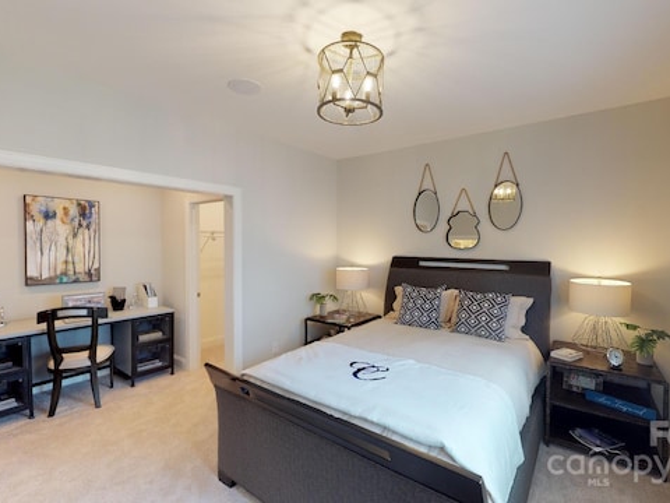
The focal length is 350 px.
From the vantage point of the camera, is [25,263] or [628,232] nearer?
[628,232]

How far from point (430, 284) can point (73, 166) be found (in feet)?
10.4

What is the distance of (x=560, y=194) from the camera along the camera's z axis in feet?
9.88

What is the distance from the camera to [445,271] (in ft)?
11.7

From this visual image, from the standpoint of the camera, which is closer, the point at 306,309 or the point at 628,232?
the point at 628,232

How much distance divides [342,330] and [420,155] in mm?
2115

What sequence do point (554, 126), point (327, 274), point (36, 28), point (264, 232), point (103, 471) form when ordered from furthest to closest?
point (327, 274)
point (264, 232)
point (554, 126)
point (103, 471)
point (36, 28)

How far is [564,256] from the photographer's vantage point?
300cm

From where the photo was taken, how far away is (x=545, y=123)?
3.05m

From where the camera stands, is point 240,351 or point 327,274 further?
point 327,274

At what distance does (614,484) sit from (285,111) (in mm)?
3521

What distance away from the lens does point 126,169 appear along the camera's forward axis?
2.66 metres

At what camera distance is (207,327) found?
5078mm

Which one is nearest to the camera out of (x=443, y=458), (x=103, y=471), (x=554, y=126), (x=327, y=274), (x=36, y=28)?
(x=443, y=458)

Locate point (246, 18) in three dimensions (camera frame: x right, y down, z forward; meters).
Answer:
(-0.43, -1.14, 1.73)

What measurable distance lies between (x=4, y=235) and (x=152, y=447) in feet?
8.14

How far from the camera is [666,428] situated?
2191 millimetres

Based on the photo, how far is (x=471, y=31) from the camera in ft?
5.76

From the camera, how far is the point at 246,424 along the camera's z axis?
2.01 m

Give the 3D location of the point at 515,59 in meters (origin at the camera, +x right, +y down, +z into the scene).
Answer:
(1.08, -1.14, 2.02)

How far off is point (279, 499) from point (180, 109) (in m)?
2.92

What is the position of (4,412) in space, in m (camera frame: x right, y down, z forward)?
(-2.69, 1.32, 2.94)

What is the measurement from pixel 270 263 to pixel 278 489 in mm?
2265
